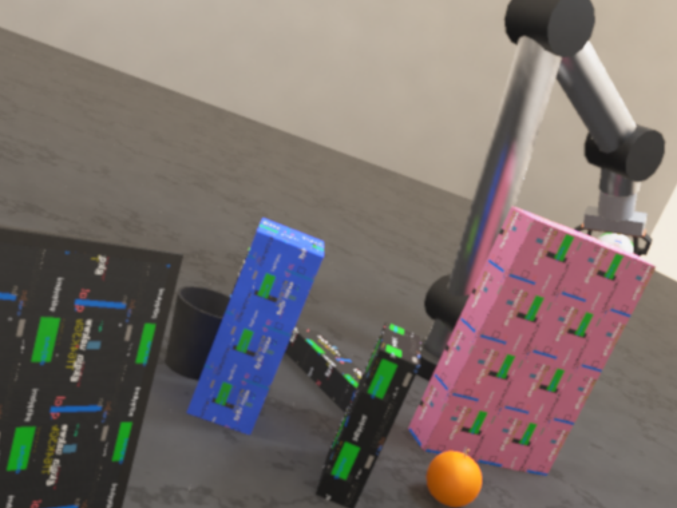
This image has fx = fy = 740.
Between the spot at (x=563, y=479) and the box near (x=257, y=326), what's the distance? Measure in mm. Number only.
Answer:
513
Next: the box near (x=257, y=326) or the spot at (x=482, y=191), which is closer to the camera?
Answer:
box near (x=257, y=326)
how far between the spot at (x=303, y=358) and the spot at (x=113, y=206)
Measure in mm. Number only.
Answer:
586
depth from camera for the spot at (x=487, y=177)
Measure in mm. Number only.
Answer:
1094
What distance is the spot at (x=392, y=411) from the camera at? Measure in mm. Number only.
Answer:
688
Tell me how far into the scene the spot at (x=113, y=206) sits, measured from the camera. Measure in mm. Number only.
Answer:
1394
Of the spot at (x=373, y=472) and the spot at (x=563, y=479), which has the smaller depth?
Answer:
spot at (x=373, y=472)
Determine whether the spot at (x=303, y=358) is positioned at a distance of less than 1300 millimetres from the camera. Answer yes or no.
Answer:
Yes.
